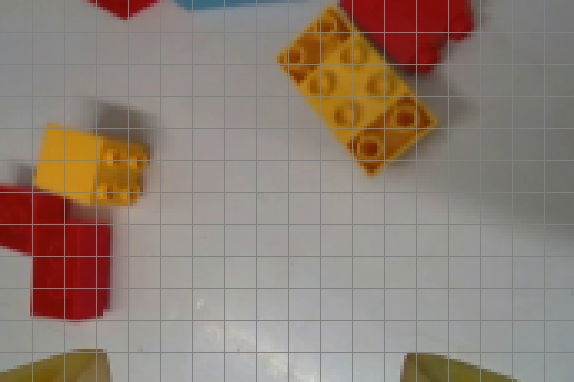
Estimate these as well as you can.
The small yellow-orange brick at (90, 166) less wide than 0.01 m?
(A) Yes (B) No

B

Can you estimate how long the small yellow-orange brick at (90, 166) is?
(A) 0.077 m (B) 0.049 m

B

